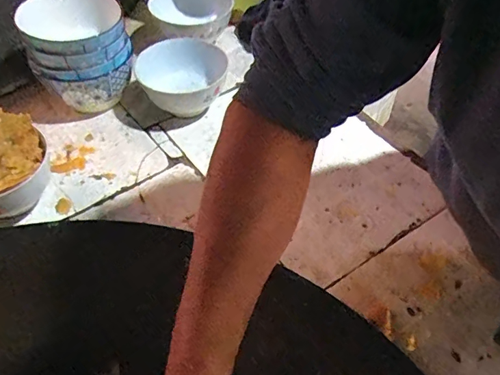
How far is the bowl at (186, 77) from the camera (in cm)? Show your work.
Endpoints: (133, 71), (227, 71)
Physical size ≈ 12.9 cm
Apparent size = 227 - 133 = 94 px
Focal length ≈ 430 px
Depth = focal length · physical size / apparent size = 430 · 12.9 / 94 = 59.0 cm
